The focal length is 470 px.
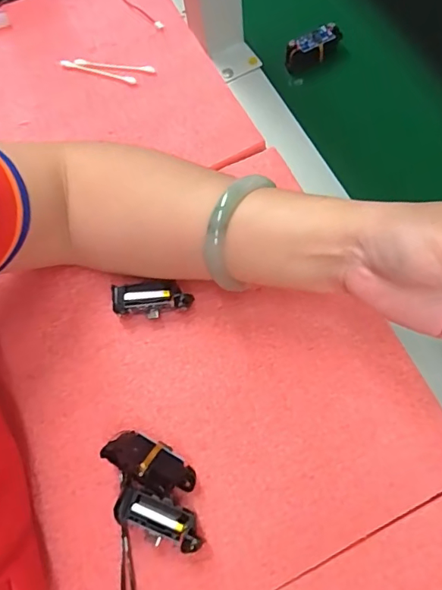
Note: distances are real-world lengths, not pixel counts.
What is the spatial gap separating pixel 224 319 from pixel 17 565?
178 millimetres

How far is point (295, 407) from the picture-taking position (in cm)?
30.2

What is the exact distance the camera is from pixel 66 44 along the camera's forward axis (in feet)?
1.411

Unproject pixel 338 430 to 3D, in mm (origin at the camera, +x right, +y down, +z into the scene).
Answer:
(74, 84, 292)

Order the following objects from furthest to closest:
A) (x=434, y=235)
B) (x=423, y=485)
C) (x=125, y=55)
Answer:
1. (x=125, y=55)
2. (x=423, y=485)
3. (x=434, y=235)

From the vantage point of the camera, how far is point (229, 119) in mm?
382

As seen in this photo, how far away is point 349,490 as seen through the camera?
28.0 cm

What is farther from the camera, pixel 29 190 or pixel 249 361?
pixel 249 361

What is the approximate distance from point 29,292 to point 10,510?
14.6 centimetres

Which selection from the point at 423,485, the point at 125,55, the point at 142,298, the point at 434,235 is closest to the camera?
the point at 434,235

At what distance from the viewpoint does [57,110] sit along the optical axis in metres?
0.410

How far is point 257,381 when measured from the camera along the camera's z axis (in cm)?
31.1

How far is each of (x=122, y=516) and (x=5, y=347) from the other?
143 mm

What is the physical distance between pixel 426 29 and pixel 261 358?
0.593 m

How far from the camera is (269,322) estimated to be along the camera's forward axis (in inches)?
12.75

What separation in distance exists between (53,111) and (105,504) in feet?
1.035

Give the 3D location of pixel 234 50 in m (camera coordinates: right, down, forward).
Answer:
(0.013, -0.216, 0.408)

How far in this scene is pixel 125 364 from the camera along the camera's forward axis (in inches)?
12.81

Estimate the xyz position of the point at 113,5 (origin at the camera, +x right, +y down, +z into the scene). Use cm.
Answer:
(-10.0, -27.0, 43.9)

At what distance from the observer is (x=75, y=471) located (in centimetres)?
30.6

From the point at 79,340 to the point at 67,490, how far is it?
0.094m

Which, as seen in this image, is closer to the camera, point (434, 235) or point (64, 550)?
point (434, 235)
